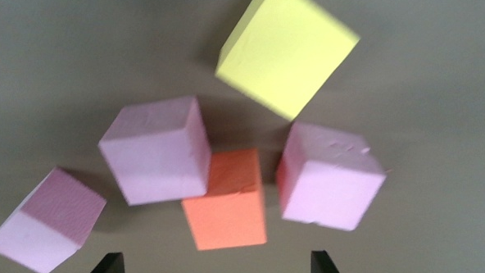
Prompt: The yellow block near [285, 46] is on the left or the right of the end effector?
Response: I'm going with right.

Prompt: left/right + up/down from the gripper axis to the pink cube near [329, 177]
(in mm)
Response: Shift 77mm to the right and 24mm up.

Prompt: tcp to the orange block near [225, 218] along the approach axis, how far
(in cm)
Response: Around 8.9cm to go.

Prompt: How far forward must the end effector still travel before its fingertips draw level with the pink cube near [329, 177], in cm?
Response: 7.0cm.

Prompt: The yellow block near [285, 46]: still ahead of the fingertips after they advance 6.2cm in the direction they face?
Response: no

